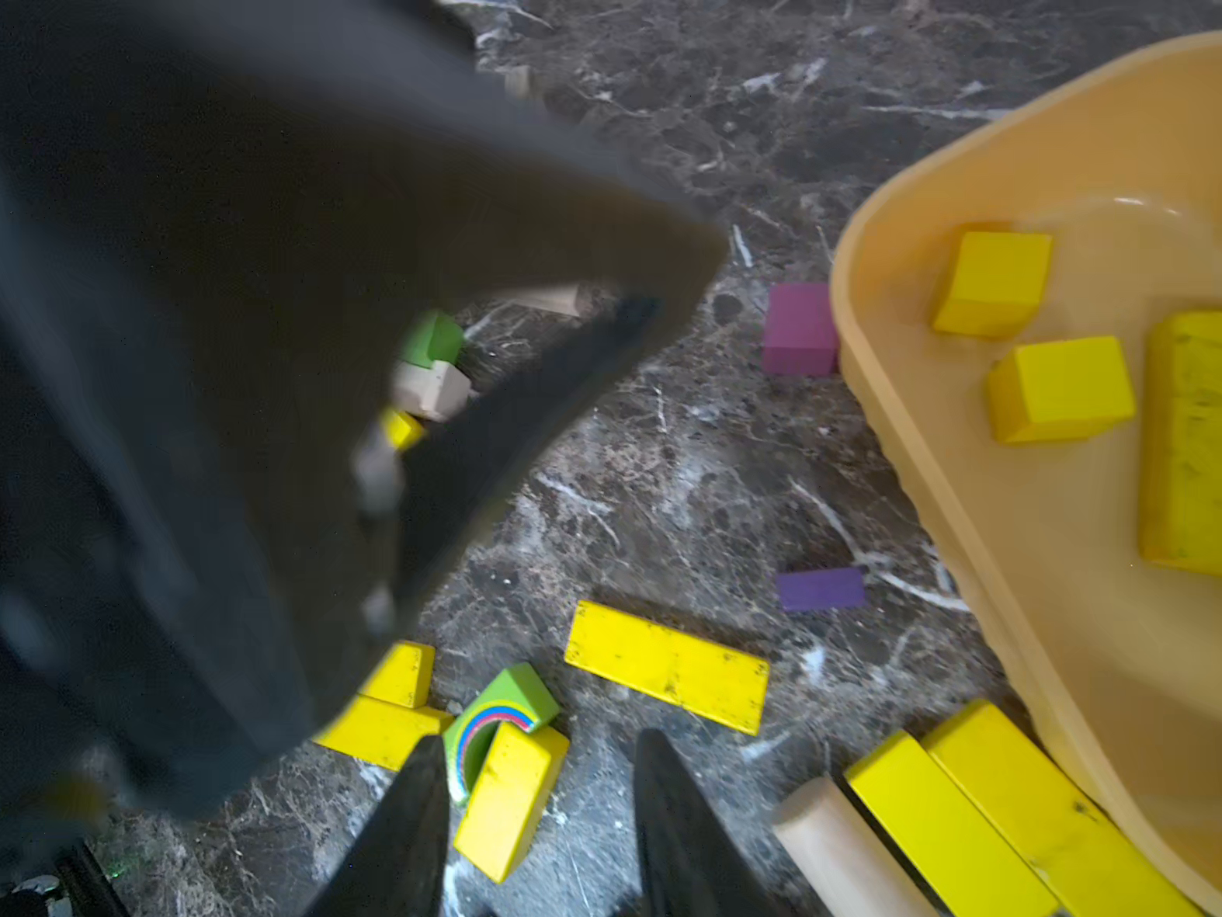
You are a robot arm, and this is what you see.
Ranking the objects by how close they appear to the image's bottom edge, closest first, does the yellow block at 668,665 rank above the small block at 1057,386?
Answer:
Yes.
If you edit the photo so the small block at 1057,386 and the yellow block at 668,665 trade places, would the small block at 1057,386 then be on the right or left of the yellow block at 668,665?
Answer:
Left.
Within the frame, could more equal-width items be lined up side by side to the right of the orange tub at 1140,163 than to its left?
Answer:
No.
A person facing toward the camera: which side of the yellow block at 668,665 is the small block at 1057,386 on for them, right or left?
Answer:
Left.
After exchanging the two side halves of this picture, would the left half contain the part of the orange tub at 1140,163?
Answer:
Yes.
